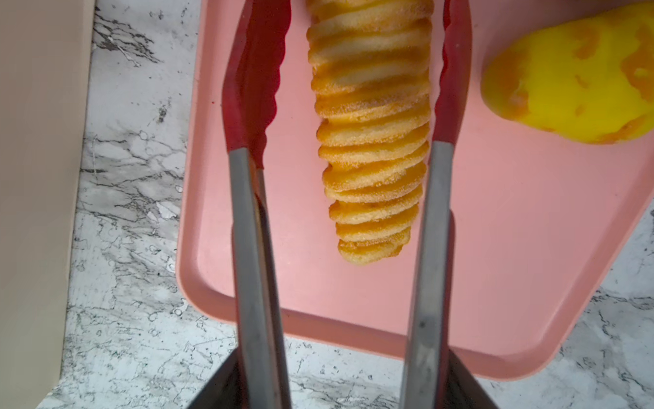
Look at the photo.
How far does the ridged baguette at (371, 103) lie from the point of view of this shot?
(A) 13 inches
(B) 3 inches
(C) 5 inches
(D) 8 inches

C

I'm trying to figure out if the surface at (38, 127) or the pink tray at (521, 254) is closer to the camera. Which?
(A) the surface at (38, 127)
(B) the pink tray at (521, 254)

A

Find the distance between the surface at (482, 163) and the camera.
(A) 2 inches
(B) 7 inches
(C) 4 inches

B

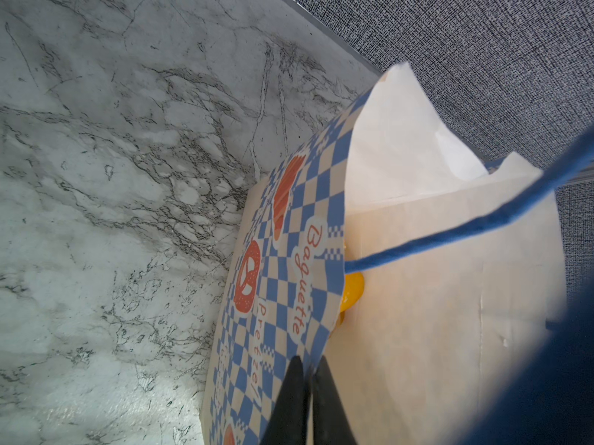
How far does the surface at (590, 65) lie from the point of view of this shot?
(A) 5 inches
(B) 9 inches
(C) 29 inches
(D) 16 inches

D

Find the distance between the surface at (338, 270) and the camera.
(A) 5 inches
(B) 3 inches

B

